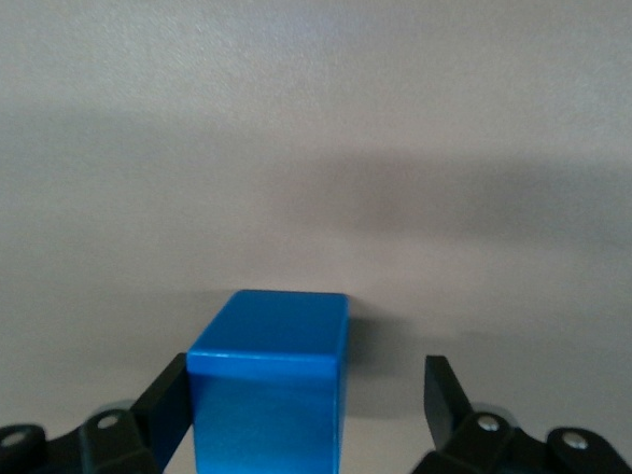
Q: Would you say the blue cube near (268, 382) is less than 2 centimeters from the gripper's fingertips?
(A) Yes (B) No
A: B
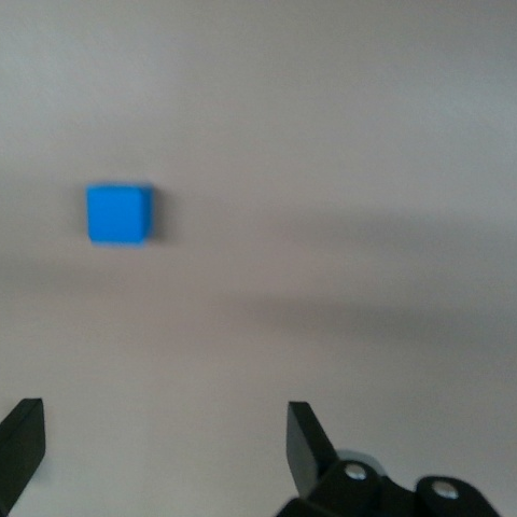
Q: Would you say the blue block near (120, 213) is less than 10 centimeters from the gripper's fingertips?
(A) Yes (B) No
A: B
